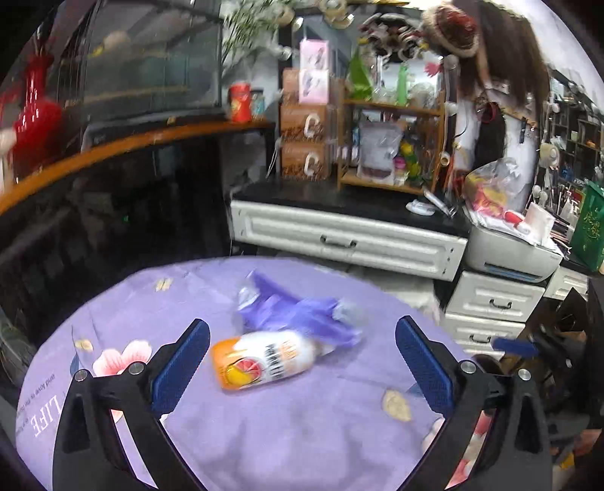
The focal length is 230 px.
Determine whether the surface at (387,186) is located at a distance greater than 100 cm from the camera. Answer: no
camera to the purple flowered cloth located at (286,426) distance pls
In cm, please. Reply in plain English. Answer: The distance from the camera to the purple flowered cloth located at (286,426) is 19.5 cm.
Checking: how far is the purple flowered cloth located at (286,426) from the surface at (316,306) (cm)? Reply in plain English. Answer: As the crow flies, the purple flowered cloth located at (286,426) to the surface at (316,306) is 13.9 cm.
What is the distance between the camera and the surface at (182,220) (cm)? Reply in plain English. Answer: Looking through the camera, the surface at (182,220) is about 135.0 cm away.
Tell me how far into the scene the surface at (312,183) sits, measured from the camera. In cm, please. Reply in plain English. Answer: From the lens, the surface at (312,183) is about 87.3 cm away.
Give me the direct distance from the surface at (312,183) to the surface at (182,220). In cm, please. Reply in plain English. Answer: The distance separating the surface at (312,183) and the surface at (182,220) is roughly 94.6 cm.
